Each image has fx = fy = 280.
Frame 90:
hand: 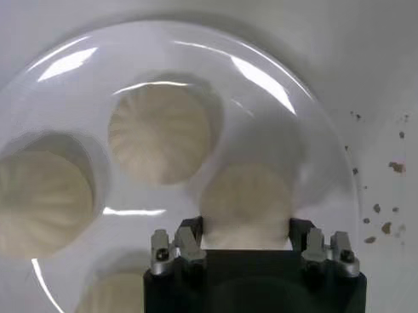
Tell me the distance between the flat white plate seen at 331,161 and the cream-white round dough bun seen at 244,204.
around 8.4 centimeters

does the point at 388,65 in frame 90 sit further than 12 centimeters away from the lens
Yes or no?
yes

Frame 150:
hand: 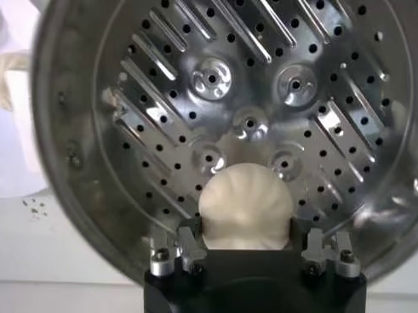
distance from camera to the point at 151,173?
around 26.5 centimeters

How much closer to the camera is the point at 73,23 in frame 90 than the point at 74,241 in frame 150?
25.7 centimeters

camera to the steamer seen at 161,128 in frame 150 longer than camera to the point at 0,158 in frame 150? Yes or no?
no

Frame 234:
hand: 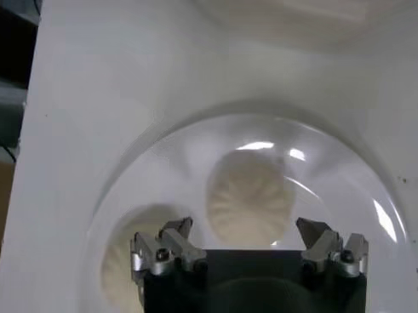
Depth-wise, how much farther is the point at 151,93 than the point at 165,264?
around 15.1 centimeters

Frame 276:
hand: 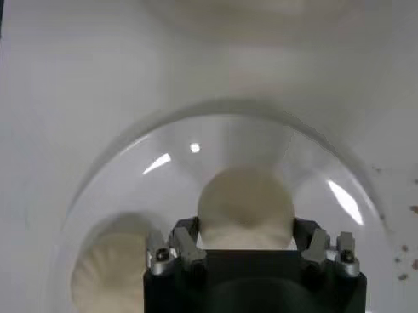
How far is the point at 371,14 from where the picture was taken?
around 29.5 centimeters

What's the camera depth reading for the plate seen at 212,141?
around 27.7 centimeters

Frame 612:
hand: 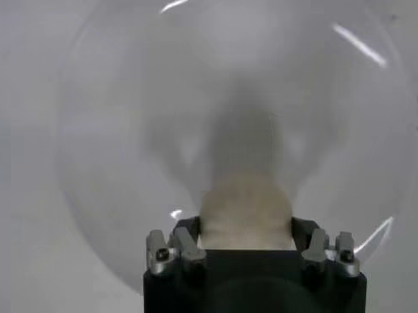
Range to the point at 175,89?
around 26.1 centimeters

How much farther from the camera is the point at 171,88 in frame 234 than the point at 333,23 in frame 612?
4.9 centimeters

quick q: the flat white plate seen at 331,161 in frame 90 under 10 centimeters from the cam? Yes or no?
no

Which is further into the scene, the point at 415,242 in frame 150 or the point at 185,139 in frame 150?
the point at 185,139 in frame 150

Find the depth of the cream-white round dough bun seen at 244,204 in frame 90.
around 22.4 centimeters

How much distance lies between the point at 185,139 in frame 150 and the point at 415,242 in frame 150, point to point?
around 19.8 centimeters

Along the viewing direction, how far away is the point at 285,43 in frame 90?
around 24.5 centimeters

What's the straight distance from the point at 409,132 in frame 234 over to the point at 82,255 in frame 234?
around 35.6 centimeters

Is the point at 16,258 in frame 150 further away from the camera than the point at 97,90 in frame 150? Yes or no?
yes

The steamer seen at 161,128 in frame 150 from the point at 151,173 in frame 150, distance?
around 4.6 centimeters

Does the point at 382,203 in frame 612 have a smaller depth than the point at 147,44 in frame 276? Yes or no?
yes

